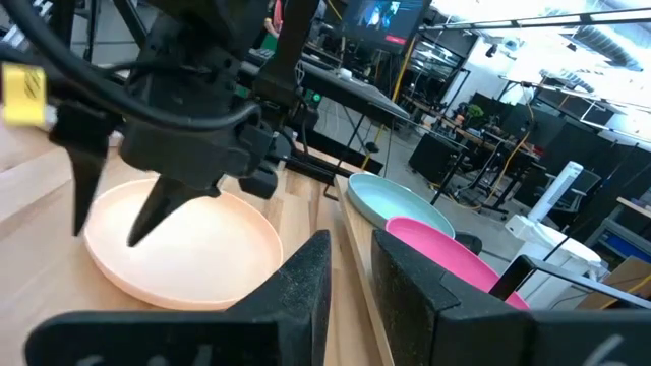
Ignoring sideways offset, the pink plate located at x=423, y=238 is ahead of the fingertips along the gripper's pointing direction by 27 cm.
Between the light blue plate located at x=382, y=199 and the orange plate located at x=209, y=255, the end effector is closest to the orange plate.
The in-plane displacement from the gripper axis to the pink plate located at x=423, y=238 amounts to 11 cm to the right and 16 cm down.
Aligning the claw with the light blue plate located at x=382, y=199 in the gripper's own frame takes 8 cm to the right and 16 cm down.
